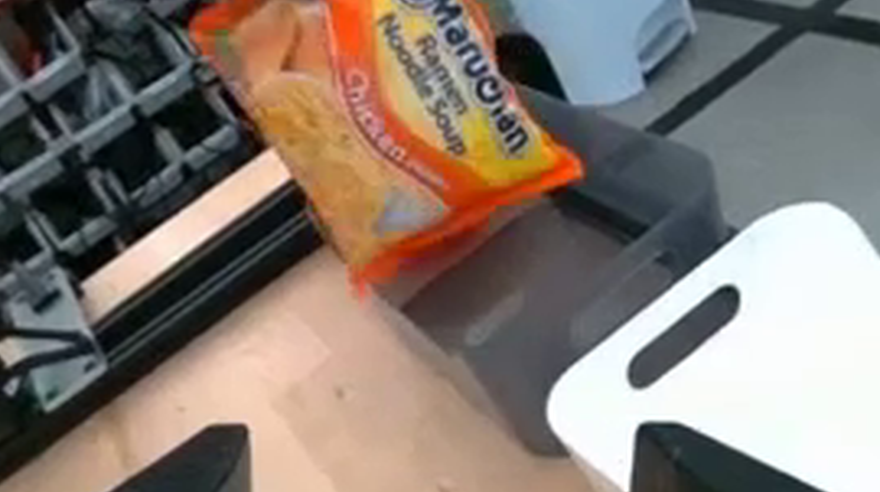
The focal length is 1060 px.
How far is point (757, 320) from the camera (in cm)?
41.3
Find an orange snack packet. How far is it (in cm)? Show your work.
Pixel: (356, 66)
Opposite edges: (285, 162), (487, 32)
Size in the image = sqrt((487 - 285)^2 + (162 - 32)^2) = 240 px
True size ≈ 10.8 cm
Depth = focal length * true size / size in the image = 1060 * 10.8 / 240 = 47.7 cm
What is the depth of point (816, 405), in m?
0.372
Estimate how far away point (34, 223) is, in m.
2.273
